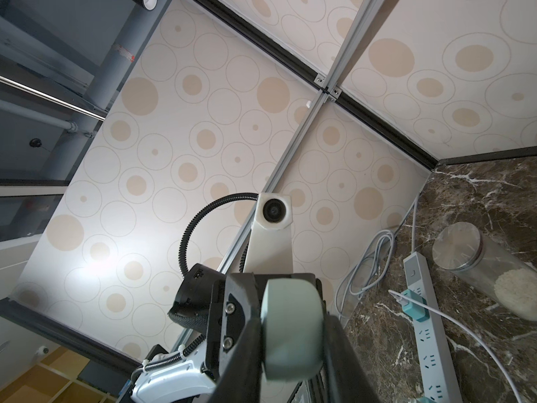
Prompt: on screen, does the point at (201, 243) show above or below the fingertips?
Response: above

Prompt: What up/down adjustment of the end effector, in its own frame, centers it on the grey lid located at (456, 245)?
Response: down: 4.0 in

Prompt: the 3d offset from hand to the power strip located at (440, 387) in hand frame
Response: right: 9.1 in / down: 12.5 in / forward: 5.3 in

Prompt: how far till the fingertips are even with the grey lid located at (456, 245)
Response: 7.5 in

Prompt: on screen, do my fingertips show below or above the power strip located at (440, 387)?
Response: above

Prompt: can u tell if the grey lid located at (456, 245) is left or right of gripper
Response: right

